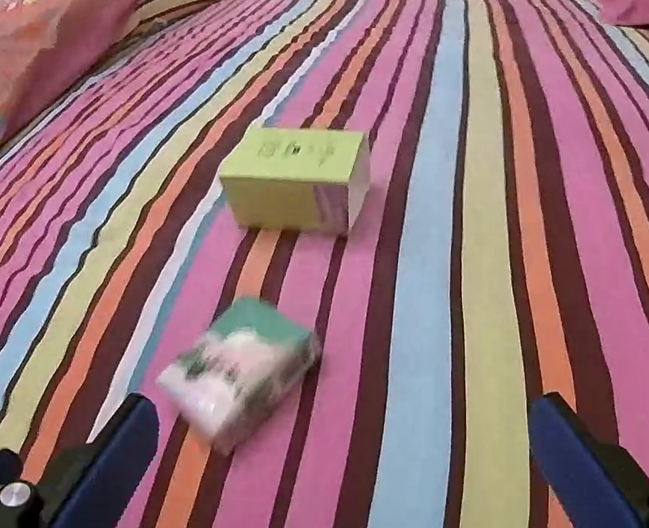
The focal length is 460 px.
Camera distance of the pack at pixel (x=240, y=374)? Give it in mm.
209
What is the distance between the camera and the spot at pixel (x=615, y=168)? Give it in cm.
31.3
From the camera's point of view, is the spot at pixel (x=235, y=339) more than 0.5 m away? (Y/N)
N
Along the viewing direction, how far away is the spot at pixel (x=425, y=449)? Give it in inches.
7.6
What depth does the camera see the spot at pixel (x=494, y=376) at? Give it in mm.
212
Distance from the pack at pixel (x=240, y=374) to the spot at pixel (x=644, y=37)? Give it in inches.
29.4
